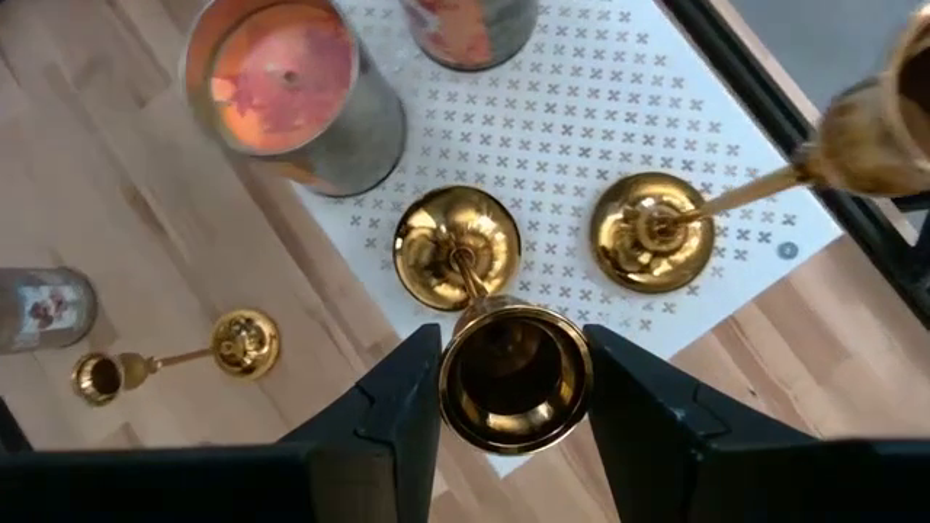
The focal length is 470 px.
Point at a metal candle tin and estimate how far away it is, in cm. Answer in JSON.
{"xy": [472, 34], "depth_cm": 23.0}
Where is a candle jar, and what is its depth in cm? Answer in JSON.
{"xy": [47, 295], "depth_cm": 40.4}
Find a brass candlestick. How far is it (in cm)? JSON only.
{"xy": [243, 349], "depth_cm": 41.9}
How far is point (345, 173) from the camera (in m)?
0.23
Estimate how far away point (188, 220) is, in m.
0.45
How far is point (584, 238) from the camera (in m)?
0.26
